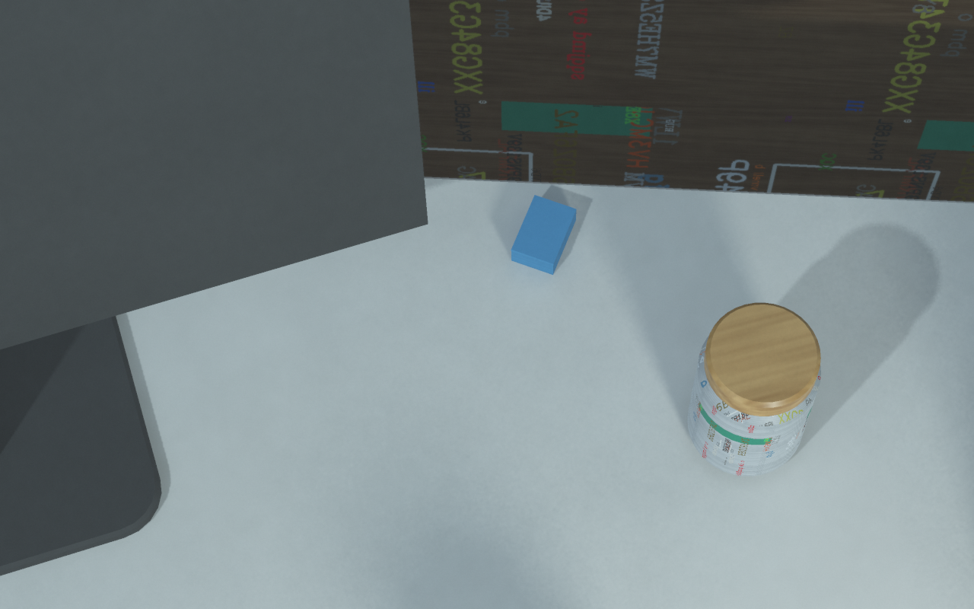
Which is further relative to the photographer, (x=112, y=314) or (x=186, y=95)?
(x=112, y=314)

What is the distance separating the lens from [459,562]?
42.40 inches

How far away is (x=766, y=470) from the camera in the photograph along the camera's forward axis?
1084 mm

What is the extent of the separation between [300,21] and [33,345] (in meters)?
0.336

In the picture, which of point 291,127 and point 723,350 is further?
point 723,350

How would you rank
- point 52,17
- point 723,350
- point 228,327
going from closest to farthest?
point 52,17
point 723,350
point 228,327

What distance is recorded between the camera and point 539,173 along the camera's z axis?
1.811 m

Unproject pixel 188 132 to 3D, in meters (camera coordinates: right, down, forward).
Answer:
(-0.129, -0.075, 0.910)

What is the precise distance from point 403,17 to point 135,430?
12.66 inches

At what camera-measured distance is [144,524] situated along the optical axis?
108.3cm

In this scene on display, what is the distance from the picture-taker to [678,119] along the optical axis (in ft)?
5.620

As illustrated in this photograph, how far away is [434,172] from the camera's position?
5.974ft

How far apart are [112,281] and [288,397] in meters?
0.144

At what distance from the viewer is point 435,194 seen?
3.825 ft

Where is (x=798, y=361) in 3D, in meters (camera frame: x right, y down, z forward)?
(0.150, 0.028, 1.016)

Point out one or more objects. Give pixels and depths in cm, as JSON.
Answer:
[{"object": "jar", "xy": [754, 389], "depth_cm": 101.0}]

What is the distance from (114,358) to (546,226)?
242 mm

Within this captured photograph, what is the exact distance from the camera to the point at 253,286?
1.144 metres
